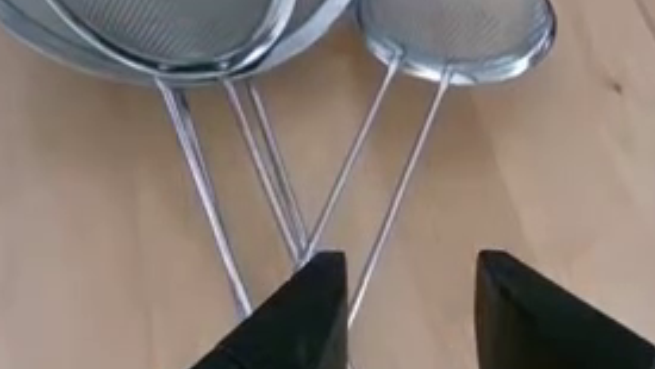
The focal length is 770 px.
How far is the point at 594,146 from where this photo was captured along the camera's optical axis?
31.7 cm

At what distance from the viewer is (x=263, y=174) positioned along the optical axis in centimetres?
30.0

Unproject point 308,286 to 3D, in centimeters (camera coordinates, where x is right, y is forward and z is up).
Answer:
(-0.2, 9.2, -1.2)

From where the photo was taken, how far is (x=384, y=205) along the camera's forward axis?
298 mm

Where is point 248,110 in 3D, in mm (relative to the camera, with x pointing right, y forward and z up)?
(-32, 314, 30)

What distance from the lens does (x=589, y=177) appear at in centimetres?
30.9

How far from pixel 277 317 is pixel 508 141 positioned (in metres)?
0.25

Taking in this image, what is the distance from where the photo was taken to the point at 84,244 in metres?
0.28

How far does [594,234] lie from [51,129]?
0.712ft

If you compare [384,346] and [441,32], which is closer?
[384,346]

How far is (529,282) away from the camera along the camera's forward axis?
9.5 cm

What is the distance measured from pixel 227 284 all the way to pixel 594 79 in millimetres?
181

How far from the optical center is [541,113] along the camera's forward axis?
1.062 ft

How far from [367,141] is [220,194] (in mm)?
63

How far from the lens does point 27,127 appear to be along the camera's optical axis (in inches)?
12.10

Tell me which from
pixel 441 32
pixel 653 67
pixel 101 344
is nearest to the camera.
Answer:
pixel 101 344

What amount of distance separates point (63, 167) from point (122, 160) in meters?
0.02

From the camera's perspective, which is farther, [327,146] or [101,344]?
[327,146]

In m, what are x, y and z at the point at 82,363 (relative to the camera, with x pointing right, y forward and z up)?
(-0.083, 0.264, -0.060)

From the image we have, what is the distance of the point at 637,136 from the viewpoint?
0.32 meters

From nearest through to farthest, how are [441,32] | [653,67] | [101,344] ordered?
[101,344], [441,32], [653,67]

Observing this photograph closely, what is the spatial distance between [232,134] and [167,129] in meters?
0.03
